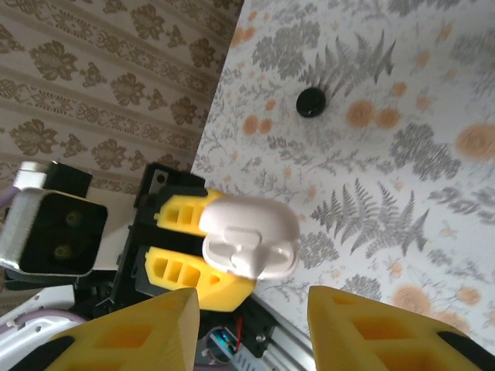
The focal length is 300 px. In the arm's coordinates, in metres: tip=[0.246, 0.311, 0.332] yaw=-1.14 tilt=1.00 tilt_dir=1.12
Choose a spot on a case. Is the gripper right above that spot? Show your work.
Case: at (252, 233)
Where the gripper would land: (465, 272)
Offset right in the image ≈ -0.018 m
Offset up in the image ≈ 0.024 m
Image right, in the arm's axes = (cos(yaw), sin(yaw)) = (cos(-1.14), sin(-1.14)) = (0.418, -0.909)
Image up, in the arm's axes = (-sin(yaw), cos(yaw)) = (0.909, 0.418)
Move = offset right × image right + offset up × image up = -0.018 × (0.418, -0.909) + 0.024 × (0.909, 0.418) = (0.014, 0.026) m
Goal = tip + move = (0.246, 0.311) + (0.014, 0.026) = (0.260, 0.337) m
Distance to move = √(0.014² + 0.026²) = 0.030 m
Lined up (within 0.02 m)? 0.030 ≥ 0.02, so no
